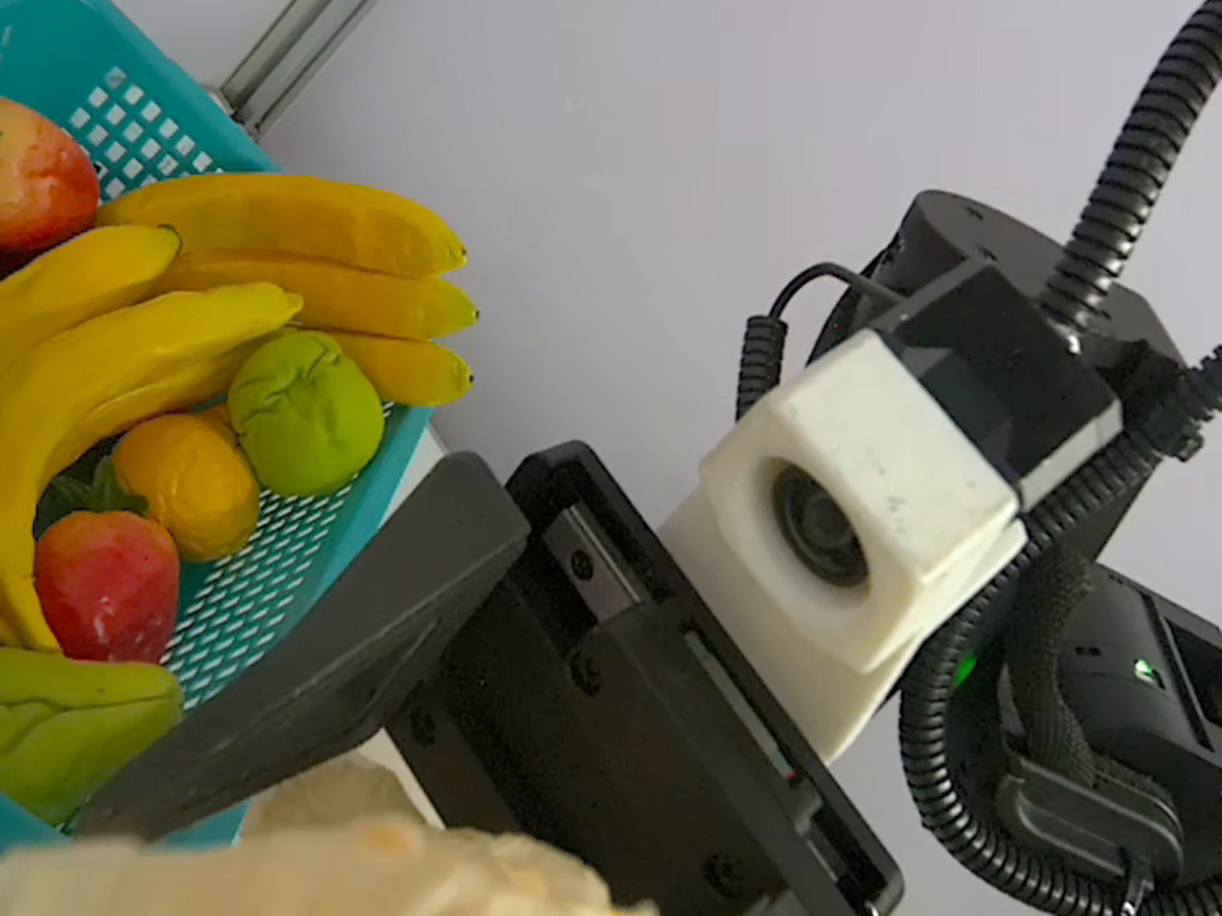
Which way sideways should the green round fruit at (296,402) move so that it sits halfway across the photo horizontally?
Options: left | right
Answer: right
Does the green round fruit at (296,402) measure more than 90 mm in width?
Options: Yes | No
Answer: No
